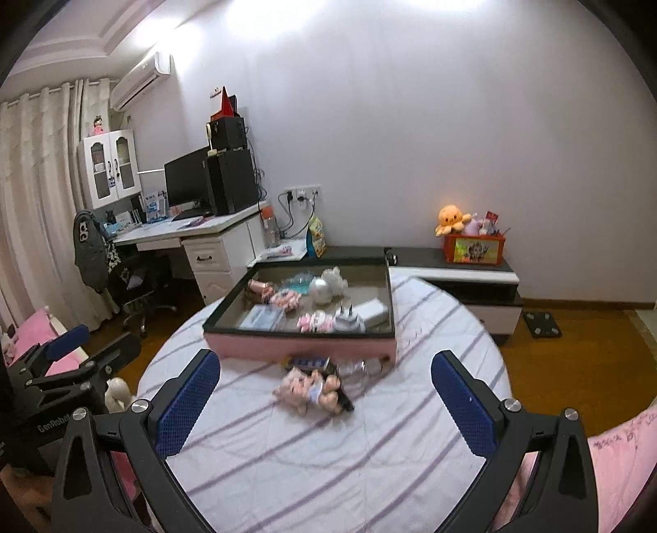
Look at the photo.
**Where along the depth axis is the point at (433, 195), counting from the camera? Round it.**
4 feet

**What is the distance between the camera and the point at (377, 150)? Round it.**
4 feet

**Given 10 feet, is the point at (290, 111) nearer the camera than that? (yes/no)**
yes

**Is it the point at (507, 329) or the point at (321, 181) that's closer to the camera?**
the point at (507, 329)

**For this image, is the point at (429, 428) less than 1.7 feet away from the camera? (yes/no)**
yes

